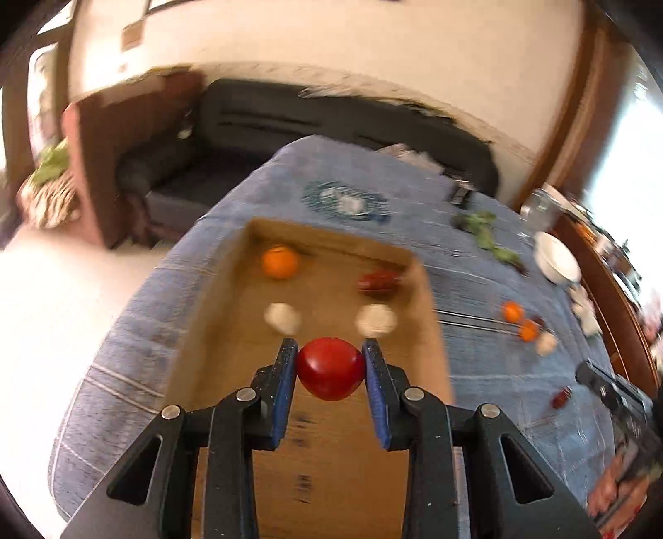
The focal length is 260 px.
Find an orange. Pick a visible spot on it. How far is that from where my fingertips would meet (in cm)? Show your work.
Where the fingertips would meet: pixel (329, 345), depth ≈ 13.1 cm
Orange: pixel (279, 261), depth ≈ 25.2 cm
Forward = object depth - fingertip depth = 25.2 - 13.1 = 12.1 cm
Right of the fingertips ≈ -5.0 cm
Down from the fingertips ≈ -5.3 cm
Total distance = √(forward² + right² + down²) = √(12.1² + (-5.0)² + (-5.3)²) = 14.1 cm
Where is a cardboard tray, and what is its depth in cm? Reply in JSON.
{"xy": [330, 481], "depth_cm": 14.2}
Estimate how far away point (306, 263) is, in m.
0.291
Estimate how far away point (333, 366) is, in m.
0.101
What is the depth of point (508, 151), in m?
1.220
